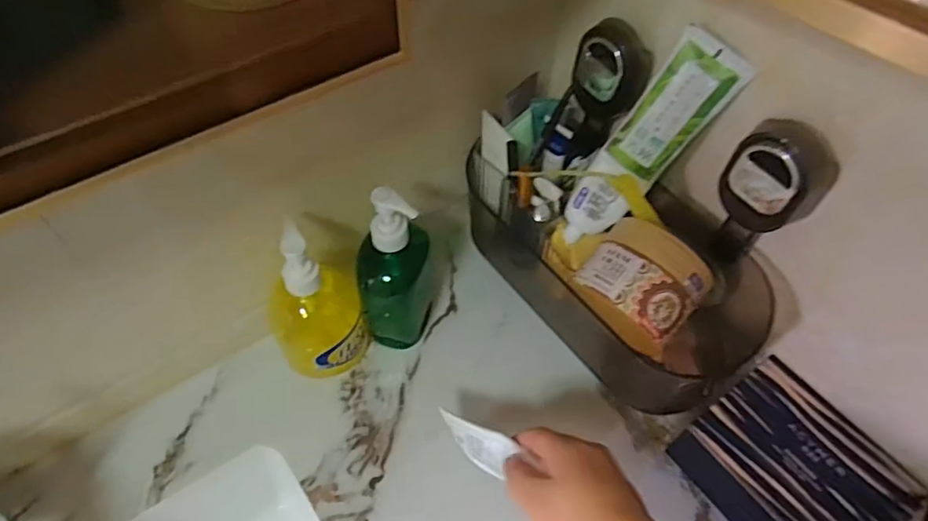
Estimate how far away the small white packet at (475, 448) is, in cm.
47.9
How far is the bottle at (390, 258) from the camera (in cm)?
52.4
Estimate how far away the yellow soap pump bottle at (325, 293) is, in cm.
51.2
